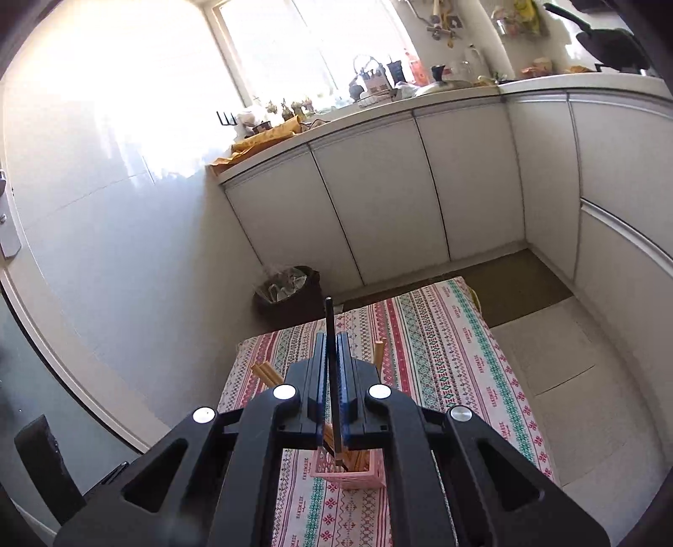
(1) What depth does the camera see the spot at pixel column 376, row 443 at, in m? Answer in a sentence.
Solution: The z-distance from the camera to the spot at pixel column 376, row 443 is 0.061 m.
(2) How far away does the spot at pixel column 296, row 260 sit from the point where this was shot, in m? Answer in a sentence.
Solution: The camera sees the spot at pixel column 296, row 260 at a depth of 1.122 m.
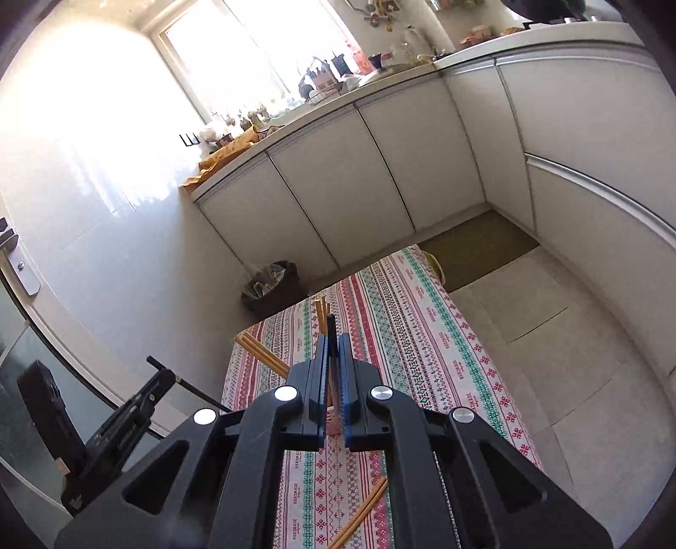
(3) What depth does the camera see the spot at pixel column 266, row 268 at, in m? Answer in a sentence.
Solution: The z-distance from the camera to the spot at pixel column 266, row 268 is 1.170 m.
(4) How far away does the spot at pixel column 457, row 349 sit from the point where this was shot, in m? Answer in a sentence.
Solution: The camera sees the spot at pixel column 457, row 349 at a depth of 0.410 m.
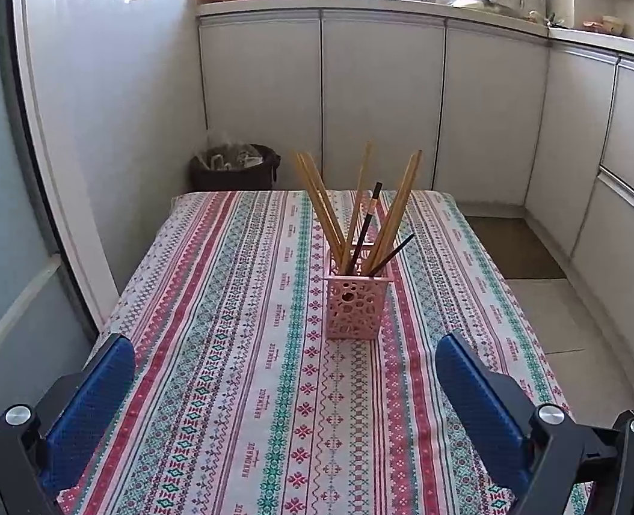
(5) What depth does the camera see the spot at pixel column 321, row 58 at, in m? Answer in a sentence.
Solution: The z-distance from the camera to the spot at pixel column 321, row 58 is 1.055 m.
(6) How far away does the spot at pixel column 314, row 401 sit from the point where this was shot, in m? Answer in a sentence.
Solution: The camera sees the spot at pixel column 314, row 401 at a depth of 0.388 m.
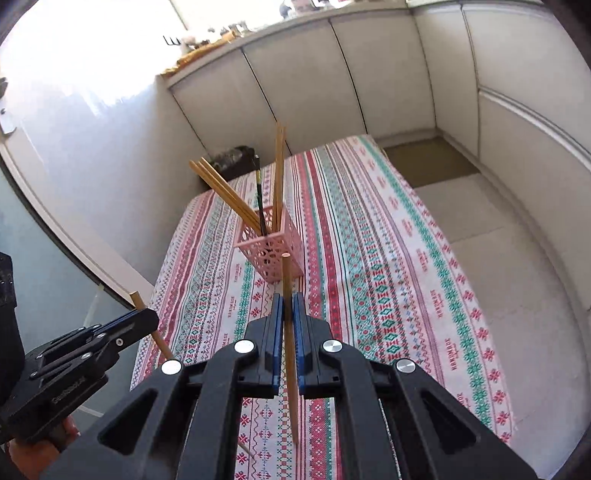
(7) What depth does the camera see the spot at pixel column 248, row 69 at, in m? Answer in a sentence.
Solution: The z-distance from the camera to the spot at pixel column 248, row 69 is 0.824 m.
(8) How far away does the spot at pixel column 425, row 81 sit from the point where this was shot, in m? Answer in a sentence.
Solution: The camera sees the spot at pixel column 425, row 81 at a depth of 0.810 m.
